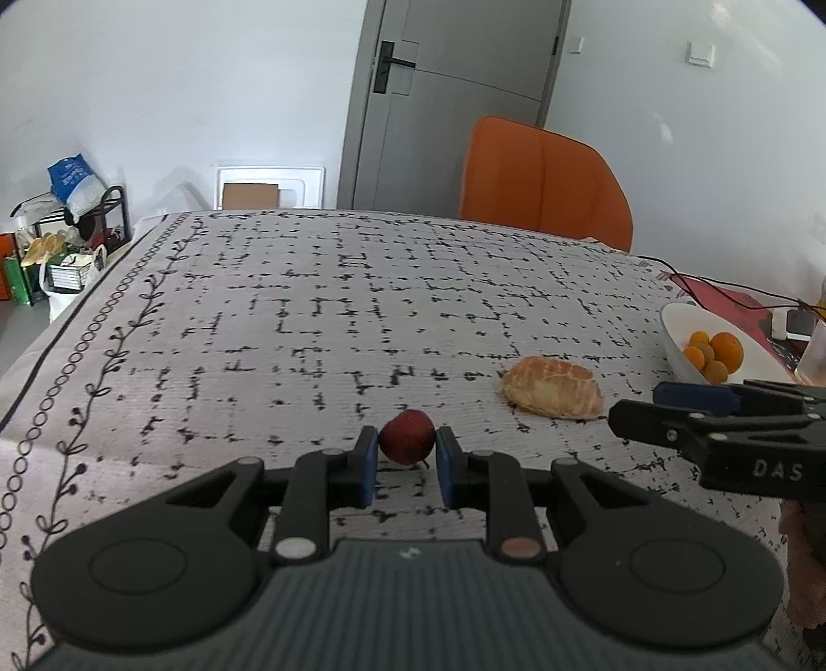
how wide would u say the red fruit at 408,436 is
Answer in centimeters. approx. 2.2 centimeters
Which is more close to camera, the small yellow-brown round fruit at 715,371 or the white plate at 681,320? the small yellow-brown round fruit
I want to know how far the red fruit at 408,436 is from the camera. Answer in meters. approx. 0.143 meters
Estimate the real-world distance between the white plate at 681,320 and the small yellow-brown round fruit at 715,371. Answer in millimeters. approx. 71 millimeters
